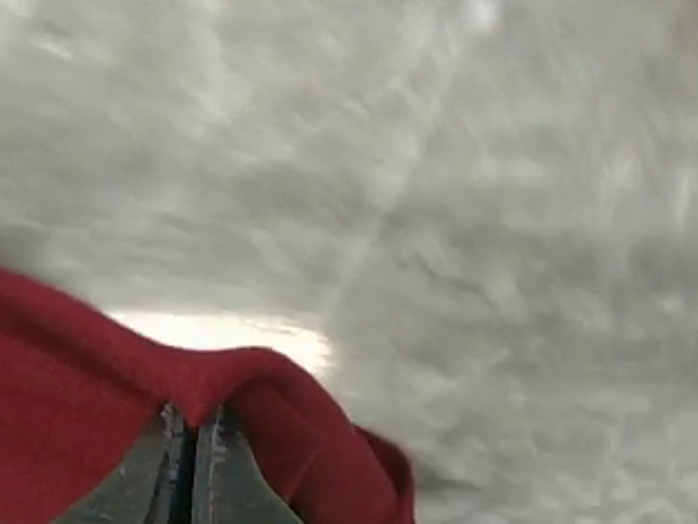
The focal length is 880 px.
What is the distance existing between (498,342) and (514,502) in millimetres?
72

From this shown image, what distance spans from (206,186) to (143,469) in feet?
1.165

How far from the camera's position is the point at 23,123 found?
1.561 ft

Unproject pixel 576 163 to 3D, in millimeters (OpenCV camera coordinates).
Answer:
(104, -45, 426)

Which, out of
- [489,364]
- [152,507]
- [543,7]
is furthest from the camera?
[543,7]

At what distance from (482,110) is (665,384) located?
15.2 centimetres

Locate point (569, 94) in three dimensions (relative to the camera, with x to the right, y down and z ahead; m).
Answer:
(0.102, -0.078, 0.434)

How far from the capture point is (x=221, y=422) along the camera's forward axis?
5.03 inches

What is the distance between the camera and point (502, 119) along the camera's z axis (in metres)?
0.436

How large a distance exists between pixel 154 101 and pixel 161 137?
0.021m

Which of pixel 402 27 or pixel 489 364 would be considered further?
pixel 402 27

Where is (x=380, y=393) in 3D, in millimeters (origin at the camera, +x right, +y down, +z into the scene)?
(14, 62, 412)

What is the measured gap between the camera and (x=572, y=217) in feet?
1.378

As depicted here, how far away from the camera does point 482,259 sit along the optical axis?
0.421 metres

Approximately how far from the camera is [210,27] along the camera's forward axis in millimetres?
472

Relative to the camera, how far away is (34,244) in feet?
1.496

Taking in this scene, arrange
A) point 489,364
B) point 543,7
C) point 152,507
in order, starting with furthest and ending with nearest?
1. point 543,7
2. point 489,364
3. point 152,507

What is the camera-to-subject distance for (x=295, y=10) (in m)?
0.467

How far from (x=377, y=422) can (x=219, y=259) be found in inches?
4.47

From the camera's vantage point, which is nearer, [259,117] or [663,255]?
[663,255]

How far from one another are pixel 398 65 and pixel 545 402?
18.0cm

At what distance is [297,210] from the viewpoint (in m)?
0.440

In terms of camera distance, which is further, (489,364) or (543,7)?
(543,7)
